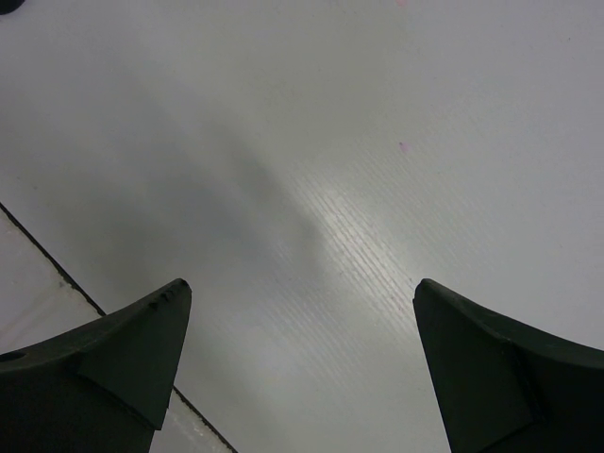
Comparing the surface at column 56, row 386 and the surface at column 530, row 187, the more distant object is the surface at column 530, row 187.
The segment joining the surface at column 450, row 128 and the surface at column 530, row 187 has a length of 3.3 in.
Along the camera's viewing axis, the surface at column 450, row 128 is 11.6 in out.
